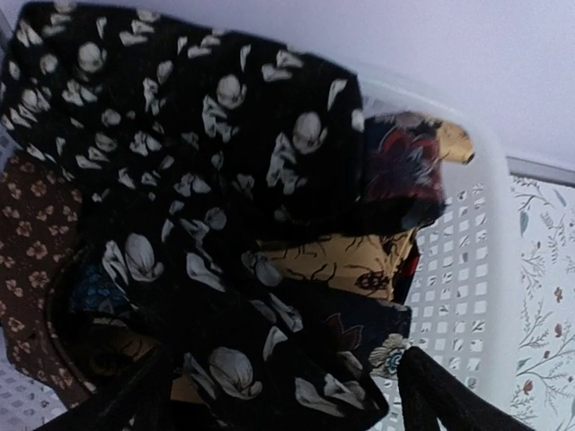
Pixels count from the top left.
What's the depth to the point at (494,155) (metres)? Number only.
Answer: 0.157
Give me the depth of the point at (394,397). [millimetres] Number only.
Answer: 170
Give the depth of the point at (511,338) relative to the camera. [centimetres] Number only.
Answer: 11.6
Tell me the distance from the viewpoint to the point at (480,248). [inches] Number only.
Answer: 5.9
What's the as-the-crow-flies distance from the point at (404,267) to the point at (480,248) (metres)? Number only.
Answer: 0.058
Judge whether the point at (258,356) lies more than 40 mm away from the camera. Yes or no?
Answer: Yes
